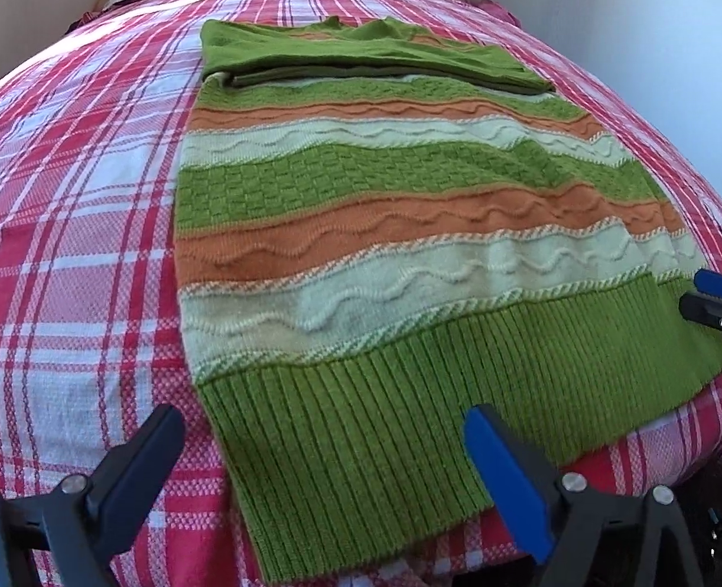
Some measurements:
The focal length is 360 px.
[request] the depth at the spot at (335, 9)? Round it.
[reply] Its depth is about 22 in.
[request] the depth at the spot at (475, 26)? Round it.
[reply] Its depth is about 25 in.
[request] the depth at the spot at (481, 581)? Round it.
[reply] Its depth is about 4 in.
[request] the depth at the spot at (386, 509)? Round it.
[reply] Its depth is about 4 in.
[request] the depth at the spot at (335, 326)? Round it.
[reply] Its depth is about 5 in.
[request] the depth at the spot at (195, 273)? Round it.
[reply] Its depth is about 5 in.
